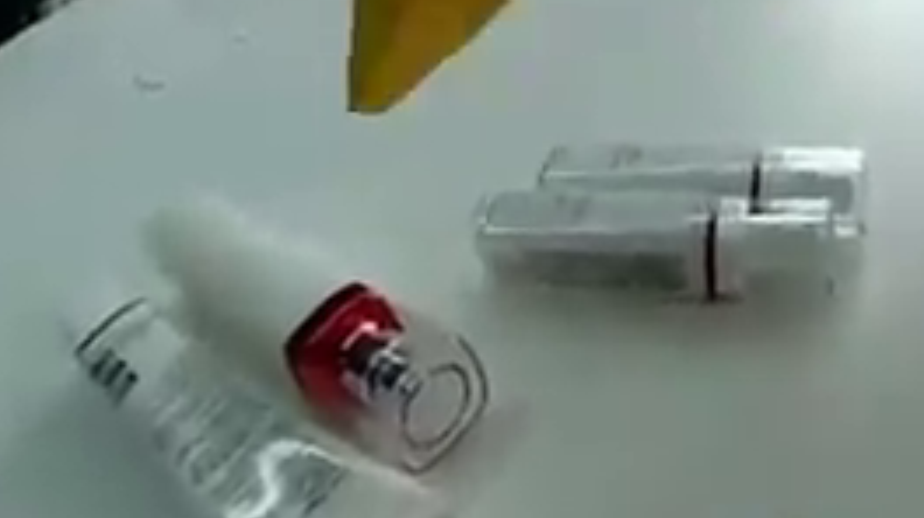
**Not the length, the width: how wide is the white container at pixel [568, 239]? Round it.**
Roughly 3 centimetres.

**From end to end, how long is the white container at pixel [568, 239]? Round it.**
Roughly 13 centimetres.

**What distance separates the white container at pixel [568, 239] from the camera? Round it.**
Roughly 25 centimetres.

